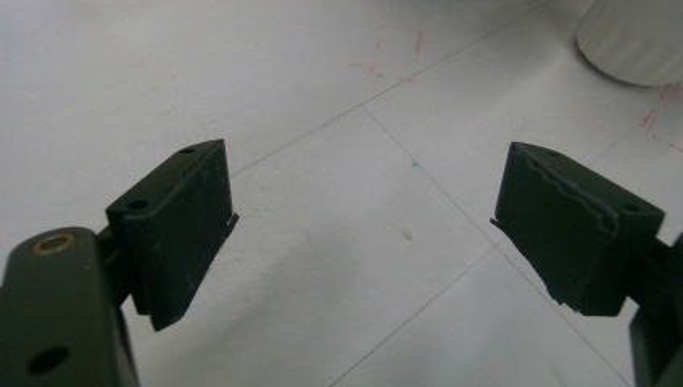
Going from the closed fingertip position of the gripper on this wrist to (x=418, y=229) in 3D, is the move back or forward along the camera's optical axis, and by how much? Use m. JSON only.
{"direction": "forward", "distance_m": 0.039}

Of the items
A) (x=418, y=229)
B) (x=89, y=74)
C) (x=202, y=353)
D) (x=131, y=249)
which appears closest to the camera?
(x=131, y=249)

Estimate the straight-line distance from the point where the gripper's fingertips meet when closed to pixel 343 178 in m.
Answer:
0.049

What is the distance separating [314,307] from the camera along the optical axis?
129 mm

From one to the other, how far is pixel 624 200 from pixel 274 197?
0.117 metres

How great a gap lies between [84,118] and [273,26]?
109 millimetres

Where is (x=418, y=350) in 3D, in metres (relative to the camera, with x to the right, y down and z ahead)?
(0.027, 0.056, 0.124)

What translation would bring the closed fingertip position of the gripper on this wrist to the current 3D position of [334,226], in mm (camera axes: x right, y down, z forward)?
(-8, 18, 37)

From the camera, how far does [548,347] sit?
0.127m

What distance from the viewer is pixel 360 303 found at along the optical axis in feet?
0.429

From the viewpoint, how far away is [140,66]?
18.1 centimetres

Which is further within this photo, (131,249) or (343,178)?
(343,178)

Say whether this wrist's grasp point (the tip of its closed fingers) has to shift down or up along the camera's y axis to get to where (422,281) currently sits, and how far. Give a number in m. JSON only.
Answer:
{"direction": "down", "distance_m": 0.039}

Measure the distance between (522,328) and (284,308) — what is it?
0.089 metres

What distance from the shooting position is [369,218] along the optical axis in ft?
0.484

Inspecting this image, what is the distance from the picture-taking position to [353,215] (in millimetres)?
148

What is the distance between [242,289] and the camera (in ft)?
0.430

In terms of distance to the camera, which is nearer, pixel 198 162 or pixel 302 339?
pixel 198 162

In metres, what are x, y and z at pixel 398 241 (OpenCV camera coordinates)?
(0.023, 0.019, 0.143)

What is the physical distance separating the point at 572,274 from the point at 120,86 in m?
0.203

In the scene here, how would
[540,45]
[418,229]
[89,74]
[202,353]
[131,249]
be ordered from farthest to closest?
[540,45] > [89,74] > [418,229] > [202,353] > [131,249]

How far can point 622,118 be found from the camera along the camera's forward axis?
7.11 inches

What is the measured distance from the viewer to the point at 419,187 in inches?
6.13

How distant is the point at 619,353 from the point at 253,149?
0.166 meters

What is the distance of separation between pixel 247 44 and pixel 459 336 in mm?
178

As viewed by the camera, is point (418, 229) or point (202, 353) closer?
point (202, 353)

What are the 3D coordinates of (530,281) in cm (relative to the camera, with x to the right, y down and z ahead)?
(7.5, 3.5, 13.8)
